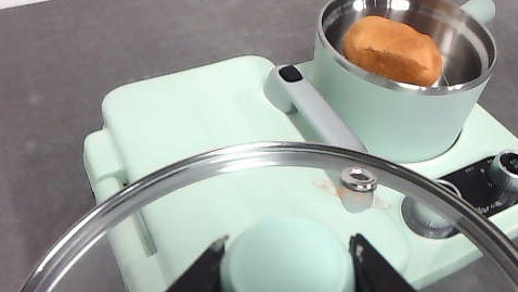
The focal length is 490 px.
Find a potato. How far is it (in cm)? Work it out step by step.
Location: (391, 51)
Edges: (345, 34), (442, 66)
Size in the image = sqrt((442 - 345)**2 + (66 - 34)**2) = 102 px
Actual size ~ 9.0 cm
Distance from the camera = focal length * actual size / size in the image = 490 * 9.0 / 102 = 43.2 cm
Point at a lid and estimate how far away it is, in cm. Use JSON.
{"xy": [138, 221], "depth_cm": 18.0}
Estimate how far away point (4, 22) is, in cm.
62.7
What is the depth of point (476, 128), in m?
0.483
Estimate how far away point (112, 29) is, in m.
0.639
